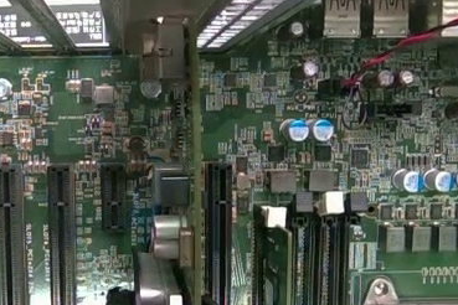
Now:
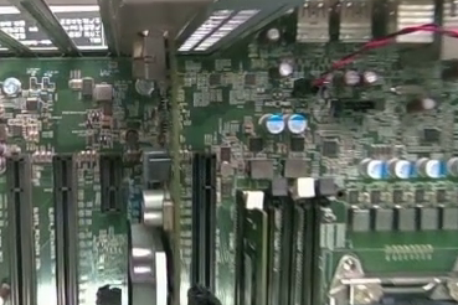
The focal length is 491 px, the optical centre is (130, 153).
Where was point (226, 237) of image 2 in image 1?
[242, 257]
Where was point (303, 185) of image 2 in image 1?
[331, 200]
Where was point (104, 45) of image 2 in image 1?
[106, 42]
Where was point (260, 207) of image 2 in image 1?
[282, 225]
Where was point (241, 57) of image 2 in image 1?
[260, 55]
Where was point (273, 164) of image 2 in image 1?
[296, 175]
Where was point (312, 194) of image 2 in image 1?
[341, 209]
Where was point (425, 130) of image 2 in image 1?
out of view
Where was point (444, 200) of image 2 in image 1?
out of view
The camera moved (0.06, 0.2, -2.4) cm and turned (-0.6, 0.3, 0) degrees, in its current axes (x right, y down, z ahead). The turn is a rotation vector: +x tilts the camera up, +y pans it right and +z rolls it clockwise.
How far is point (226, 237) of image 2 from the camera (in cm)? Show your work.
In image 1: (242, 257)
Lens distortion: small
Without the rotation = (242, 257) rotated by (0.6, -0.3, 0) degrees = (239, 252)
Parallax in y = 252 - 237 = 15 px
Pixels from centre = 252 - 153 = 99 px
Depth = (focal length × move down - pixels from centre × move ahead) / parallax = (491 × 0.2 - 99 × (-2.4)) / 15 = (98.2 - (-237.6)) / 15 = 335.8 / 15 = 22.4 cm
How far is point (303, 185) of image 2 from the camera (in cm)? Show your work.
In image 1: (331, 200)
Lens distortion: small
Without the rotation = (331, 200) rotated by (0.6, -0.3, 0) degrees = (328, 195)
Parallax in x = 328 - 303 = 25 px
Pixels from centre = 328 - 130 = 198 px
Depth = (focal length × move right - pixels from centre × move ahead) / parallax = (491 × 0.06 - 198 × (-2.4)) / 25 = (29.46 - (-475.2)) / 25 = 504.66 / 25 = 20.2 cm
